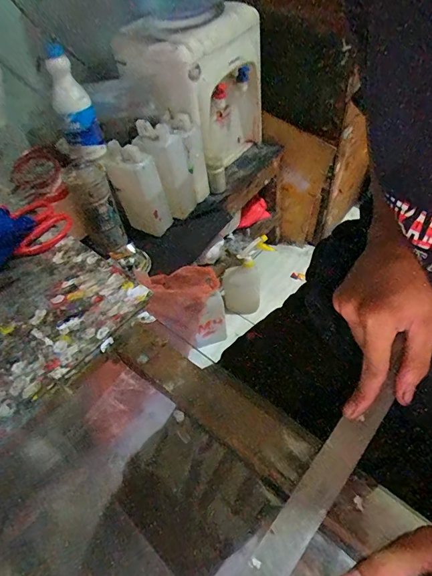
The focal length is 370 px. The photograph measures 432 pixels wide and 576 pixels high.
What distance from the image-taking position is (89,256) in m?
0.456

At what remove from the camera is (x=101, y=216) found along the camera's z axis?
2.525 ft

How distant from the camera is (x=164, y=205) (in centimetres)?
82.9

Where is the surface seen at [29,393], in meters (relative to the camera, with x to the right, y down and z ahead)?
(-0.178, 0.101, 0.353)

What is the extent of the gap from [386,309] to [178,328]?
0.612 m

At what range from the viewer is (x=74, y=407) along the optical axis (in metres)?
0.345

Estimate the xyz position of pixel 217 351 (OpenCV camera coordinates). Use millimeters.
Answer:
(5, 188, 1096)

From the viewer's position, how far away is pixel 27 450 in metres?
0.331

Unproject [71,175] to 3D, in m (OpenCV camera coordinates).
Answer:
(-0.275, -0.214, 0.705)

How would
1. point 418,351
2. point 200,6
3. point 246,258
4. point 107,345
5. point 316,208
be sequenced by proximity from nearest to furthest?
1. point 418,351
2. point 107,345
3. point 200,6
4. point 246,258
5. point 316,208

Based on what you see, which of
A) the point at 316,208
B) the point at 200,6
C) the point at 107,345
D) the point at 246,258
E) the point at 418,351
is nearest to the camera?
the point at 418,351

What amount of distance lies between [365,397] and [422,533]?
9.3 centimetres

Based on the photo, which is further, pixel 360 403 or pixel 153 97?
pixel 153 97

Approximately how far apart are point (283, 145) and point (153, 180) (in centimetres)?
44.2

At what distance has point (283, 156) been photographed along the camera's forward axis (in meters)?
1.038

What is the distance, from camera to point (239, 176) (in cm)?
97.7

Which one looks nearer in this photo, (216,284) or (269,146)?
(216,284)

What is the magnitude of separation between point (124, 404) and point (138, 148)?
1.787ft

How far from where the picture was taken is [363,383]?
298 millimetres

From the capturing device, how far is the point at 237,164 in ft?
3.290

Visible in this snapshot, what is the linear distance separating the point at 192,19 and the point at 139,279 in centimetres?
52.3

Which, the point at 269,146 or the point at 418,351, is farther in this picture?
the point at 269,146
